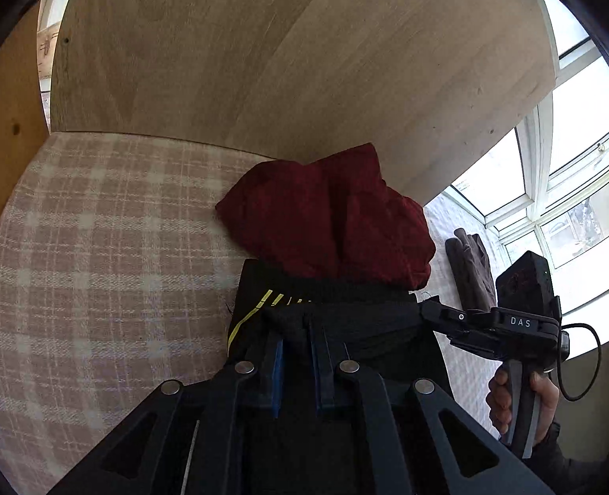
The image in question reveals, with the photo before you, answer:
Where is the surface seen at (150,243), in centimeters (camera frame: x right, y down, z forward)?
(-9.5, -0.3, 13.0)

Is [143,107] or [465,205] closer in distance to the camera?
[143,107]

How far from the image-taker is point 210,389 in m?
0.06

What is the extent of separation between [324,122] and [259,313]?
17.2 cm

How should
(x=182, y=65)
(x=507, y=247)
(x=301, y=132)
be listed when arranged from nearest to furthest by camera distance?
(x=182, y=65)
(x=301, y=132)
(x=507, y=247)

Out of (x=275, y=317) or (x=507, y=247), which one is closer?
(x=275, y=317)

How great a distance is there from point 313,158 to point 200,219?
0.441 feet

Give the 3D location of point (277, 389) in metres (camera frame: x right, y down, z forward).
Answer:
(-0.008, 0.046, 0.068)

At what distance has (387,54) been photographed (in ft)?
0.47

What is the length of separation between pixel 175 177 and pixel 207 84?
72 millimetres

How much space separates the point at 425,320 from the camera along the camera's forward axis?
6.54 inches

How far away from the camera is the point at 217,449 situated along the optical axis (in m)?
0.04

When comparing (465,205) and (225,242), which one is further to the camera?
(465,205)

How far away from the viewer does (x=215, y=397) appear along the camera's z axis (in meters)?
0.06

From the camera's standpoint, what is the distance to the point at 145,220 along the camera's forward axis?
13.3 centimetres

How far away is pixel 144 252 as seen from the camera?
0.12 metres

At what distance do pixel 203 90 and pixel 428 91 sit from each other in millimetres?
209

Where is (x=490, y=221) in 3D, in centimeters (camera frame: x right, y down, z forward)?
(98.6, -14.7, 101.3)

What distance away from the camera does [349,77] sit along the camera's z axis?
0.524 ft

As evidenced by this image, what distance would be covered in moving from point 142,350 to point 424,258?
0.693 feet

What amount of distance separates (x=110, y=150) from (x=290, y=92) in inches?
5.68

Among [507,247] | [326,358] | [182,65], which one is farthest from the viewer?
[507,247]

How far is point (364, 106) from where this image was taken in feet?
0.63
